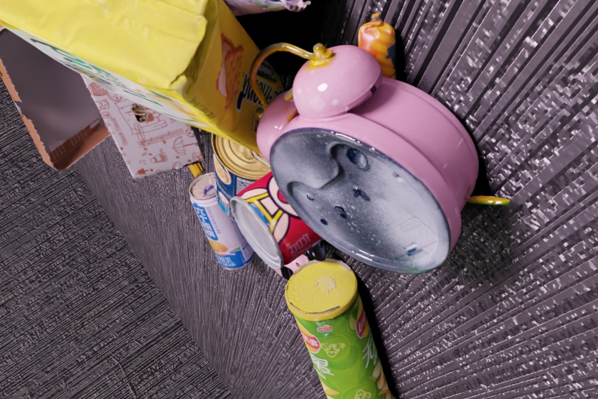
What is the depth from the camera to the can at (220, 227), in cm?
91.1
